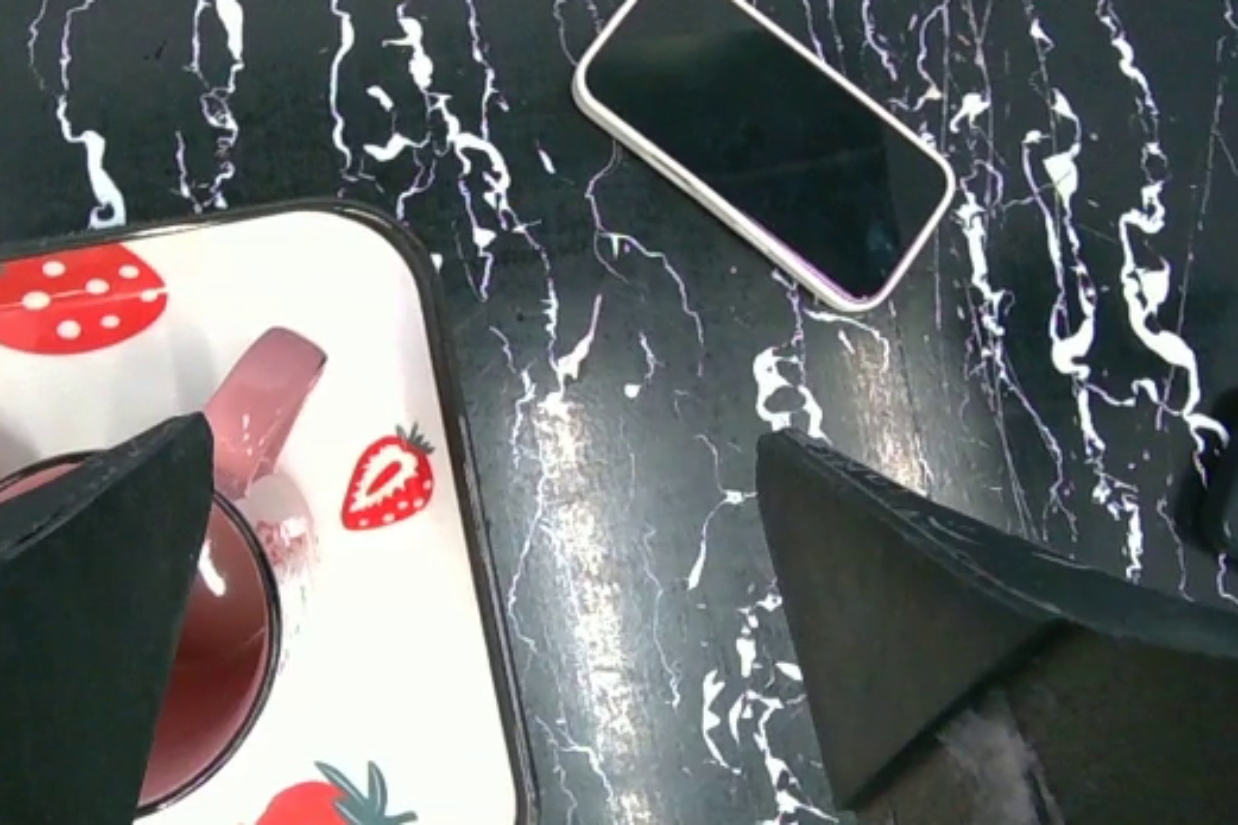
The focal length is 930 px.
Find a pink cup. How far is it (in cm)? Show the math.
Pixel: (250, 405)
Edges: (201, 783), (276, 328)
Span in pixels = sqrt((276 - 201)^2 + (783 - 328)^2) = 461 px
Real span ≈ 11.2 cm
Depth = focal length * real span / span in pixels = 930 * 11.2 / 461 = 22.6 cm
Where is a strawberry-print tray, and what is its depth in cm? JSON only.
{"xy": [428, 583], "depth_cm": 33.9}
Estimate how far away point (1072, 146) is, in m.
0.392
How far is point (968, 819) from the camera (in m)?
0.086
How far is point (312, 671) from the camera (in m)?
0.332
